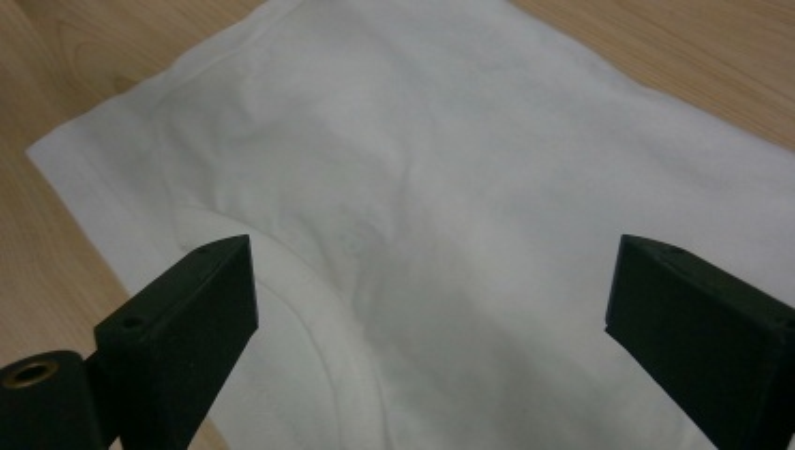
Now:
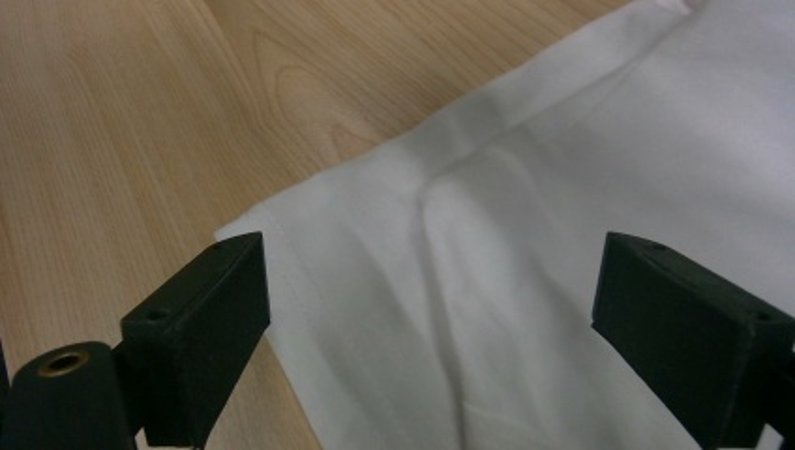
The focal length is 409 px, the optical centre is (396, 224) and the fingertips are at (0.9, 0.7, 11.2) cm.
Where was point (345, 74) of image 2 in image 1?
[127, 43]
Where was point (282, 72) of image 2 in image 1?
[80, 47]
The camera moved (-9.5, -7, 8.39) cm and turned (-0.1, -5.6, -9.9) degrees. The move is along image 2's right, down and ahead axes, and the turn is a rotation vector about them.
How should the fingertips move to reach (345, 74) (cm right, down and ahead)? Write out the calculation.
Match in image 1: (127, 43)
Lens distortion: small
Without the rotation = (127, 43) rotated by (0.1, 5.6, 9.9) degrees = (213, 14)
Disparity in x = 213 - 345 = -132 px
Pixels from centre = 213 - 396 = -183 px
Depth = (focal length · move right - pixels from centre · move ahead) / disparity = (409 · (-9.5) - (-183) · 8.39) / (-132) = (-3885.5 - (-1535.37)) / (-132) = -2350.13 / (-132) = 17.8 cm
Right of the camera = (x - centre x) · depth / focal length = (345 - 396) · 17.8 / 409 = -2.2 cm
Down from the camera = (y - centre y) · depth / focal length = (74 - 224) · 17.8 / 409 = -6.5 cm
From the fingertips = (right, down, depth) - fingertips = (-2.2, -6.5, 17.8) - (0.9, 0.7, 11.2) = (-3.1, -7.2, 6.6) cm
Would the fingertips close on that exact spot? no
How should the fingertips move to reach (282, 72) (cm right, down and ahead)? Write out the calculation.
Match in image 1: (80, 47)
Lens distortion: small
Without the rotation = (80, 47) rotated by (0.1, 5.6, 9.9) degrees = (171, 12)
Disparity in x = 171 - 282 = -111 px
Pixels from centre = 171 - 396 = -225 px
Depth = (focal length · move right - pixels from centre · move ahead) / disparity = (409 · (-9.5) - (-225) · 8.39) / (-111) = (-3885.5 - (-1887.75)) / (-111) = -1997.75 / (-111) = 18.0 cm
Right of the camera = (x - centre x) · depth / focal length = (282 - 396) · 18.0 / 409 = -5.0 cm
Down from the camera = (y - centre y) · depth / focal length = (72 - 224) · 18.0 / 409 = -6.7 cm
From the fingertips = (right, down, depth) - fingertips = (-5.0, -6.7, 18.0) - (0.9, 0.7, 11.2) = (-5.9, -7.4, 6.8) cm
Would the fingertips close on that exact spot? no
